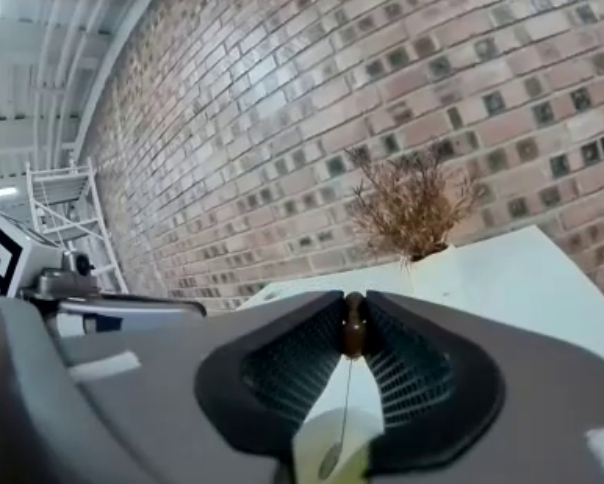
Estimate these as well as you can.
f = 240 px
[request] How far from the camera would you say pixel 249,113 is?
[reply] The photo places pixel 249,113 at a depth of 67.4 centimetres.
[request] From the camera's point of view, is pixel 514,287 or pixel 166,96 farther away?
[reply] Of pixel 166,96 and pixel 514,287, the one farther from the camera is pixel 166,96.
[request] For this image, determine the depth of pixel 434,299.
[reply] From where the picture was taken, pixel 434,299 is about 35.8 centimetres away.
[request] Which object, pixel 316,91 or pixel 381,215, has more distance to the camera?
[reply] Of pixel 316,91 and pixel 381,215, the one farther from the camera is pixel 316,91.
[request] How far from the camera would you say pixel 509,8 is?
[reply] Judging by eye, pixel 509,8 is 21.0 centimetres from the camera.
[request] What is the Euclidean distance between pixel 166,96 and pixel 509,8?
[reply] distance from pixel 166,96 to pixel 509,8 is roughly 128.4 centimetres
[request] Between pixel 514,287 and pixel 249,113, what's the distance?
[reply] From pixel 514,287 to pixel 249,113 it is 78.6 centimetres.
